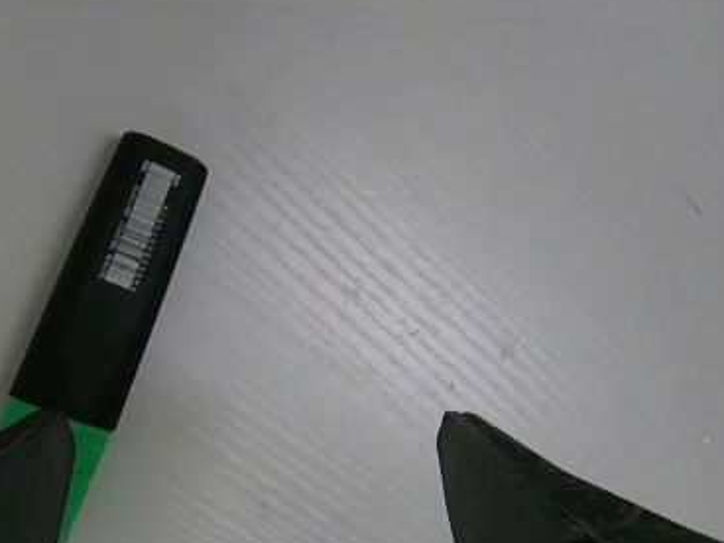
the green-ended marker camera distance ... 18.7 cm
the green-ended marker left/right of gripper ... left
